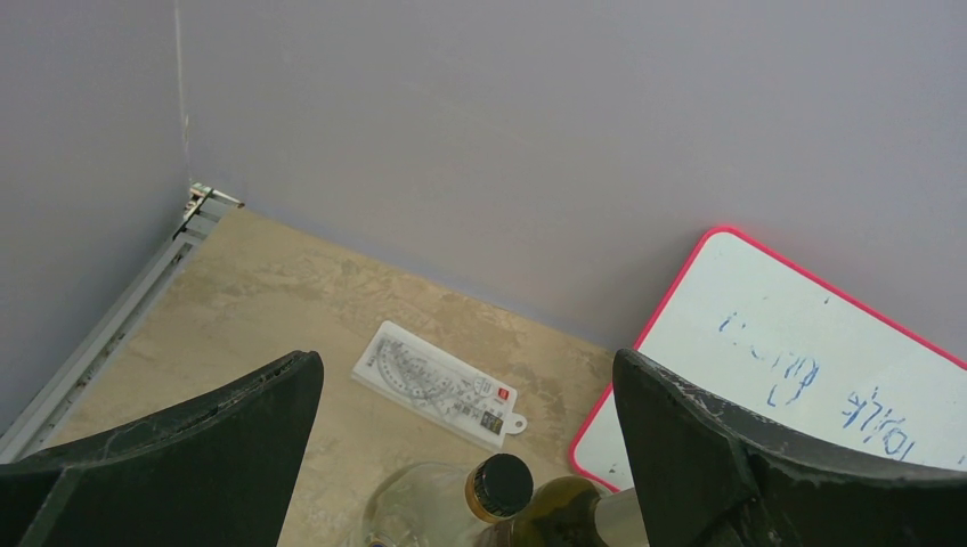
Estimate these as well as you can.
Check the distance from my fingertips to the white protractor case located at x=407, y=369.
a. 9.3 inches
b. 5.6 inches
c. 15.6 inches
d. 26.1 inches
c.
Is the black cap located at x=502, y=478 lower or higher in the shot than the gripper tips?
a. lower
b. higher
a.
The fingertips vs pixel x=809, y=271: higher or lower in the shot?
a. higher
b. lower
b.
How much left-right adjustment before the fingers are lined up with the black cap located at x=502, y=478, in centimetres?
1.3 centimetres to the right
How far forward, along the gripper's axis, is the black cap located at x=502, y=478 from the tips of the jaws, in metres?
0.007 metres
